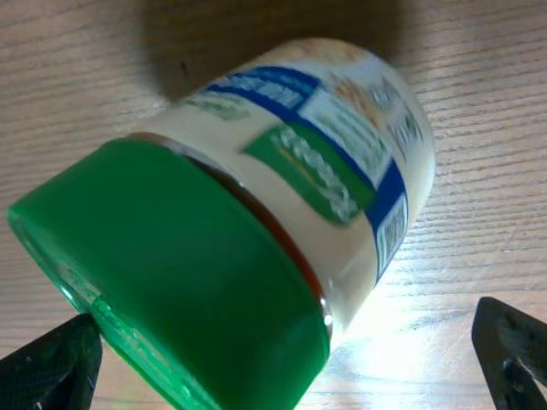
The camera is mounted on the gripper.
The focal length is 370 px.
- Kindly provide the distance between the surface at x=272, y=386 and the surface at x=329, y=70. (Unit: centimeters) Digits only.
= 7.6
- How far away from the viewer does the surface at x=419, y=366 sit (centimeters)? Digits only.
= 21.9
- From the camera's point of view, is the surface at x=507, y=99 more than 20 centimeters away? Yes or no?
= No.
- Of the surface at x=486, y=146 and the surface at x=272, y=386, which is a longer way from the camera?
= surface at x=486, y=146
- depth of the surface at x=329, y=70
(Unit: centimeters) Digits only.
= 9.6
